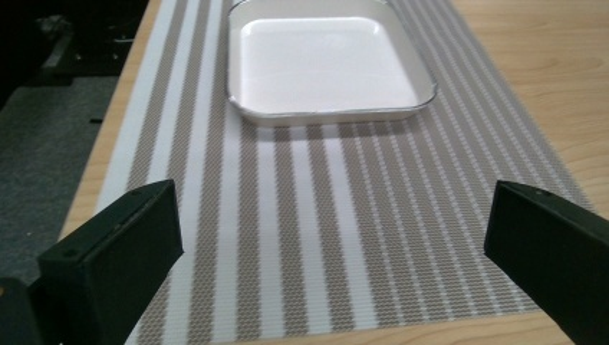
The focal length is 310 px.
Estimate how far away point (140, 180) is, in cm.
19.0
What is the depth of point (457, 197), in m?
0.193
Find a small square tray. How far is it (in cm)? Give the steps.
Location: (328, 68)
Edges: (229, 63), (424, 63)
Size in the image = 424 − 229 = 195 px
True size ≈ 15.1 cm
Depth = focal length × true size ÷ size in the image = 310 × 15.1 ÷ 195 = 24.0 cm
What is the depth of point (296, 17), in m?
0.291
